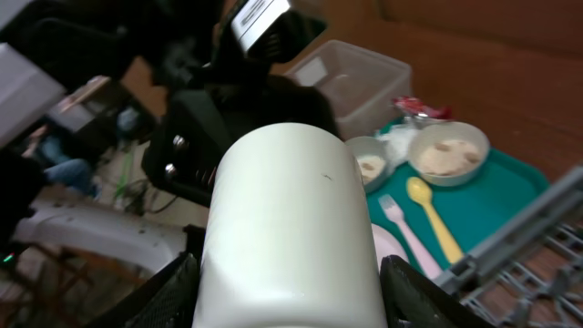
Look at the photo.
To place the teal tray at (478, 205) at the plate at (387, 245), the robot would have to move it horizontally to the left in the image.
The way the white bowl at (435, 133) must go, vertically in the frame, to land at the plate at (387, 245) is down.
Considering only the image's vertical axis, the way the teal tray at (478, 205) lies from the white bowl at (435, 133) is down.
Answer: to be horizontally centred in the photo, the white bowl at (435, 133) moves left.
